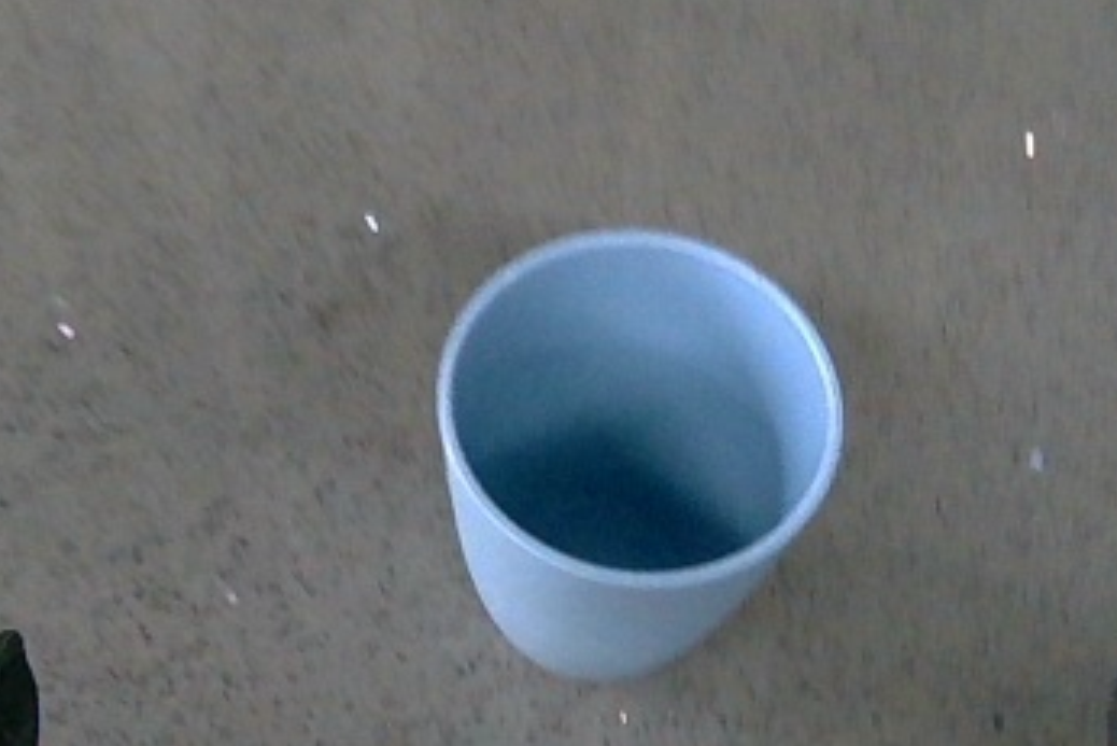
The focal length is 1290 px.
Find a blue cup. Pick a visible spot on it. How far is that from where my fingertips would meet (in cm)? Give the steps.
Where the fingertips would meet: pixel (553, 681), depth ≈ 10.2 cm
Blue cup: pixel (640, 398), depth ≈ 31.1 cm
Forward = object depth - fingertip depth = 31.1 - 10.2 = 20.9 cm
Right of the fingertips ≈ 3.9 cm
Down from the fingertips ≈ -2.4 cm
Distance = √(forward² + right² + down²) = √(20.9² + 3.9² + (-2.4)²) = 21.4 cm
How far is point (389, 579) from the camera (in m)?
0.34
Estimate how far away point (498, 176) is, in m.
0.41
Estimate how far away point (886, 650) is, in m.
0.33
